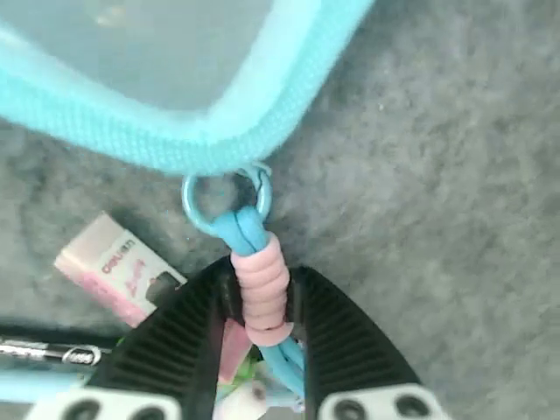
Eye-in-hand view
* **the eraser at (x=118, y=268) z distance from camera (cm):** 12.4
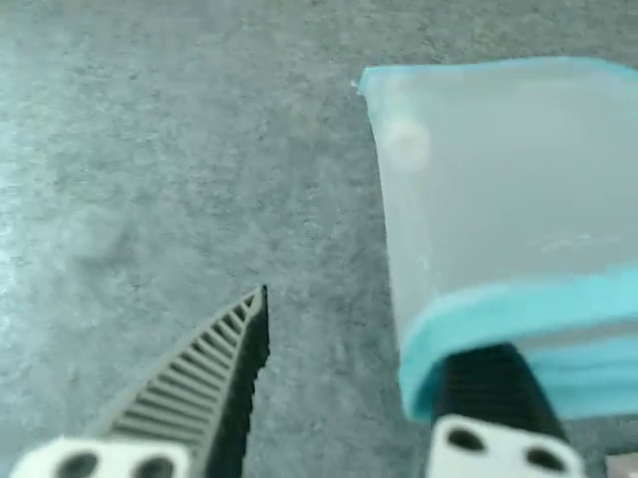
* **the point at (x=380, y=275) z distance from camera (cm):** 23.1
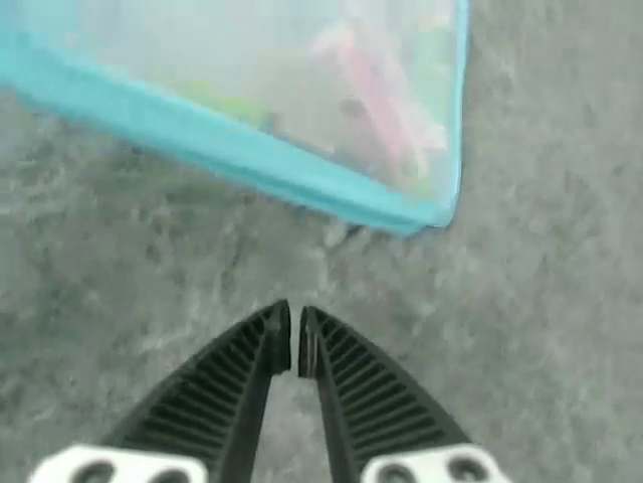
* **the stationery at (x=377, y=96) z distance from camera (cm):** 24.2
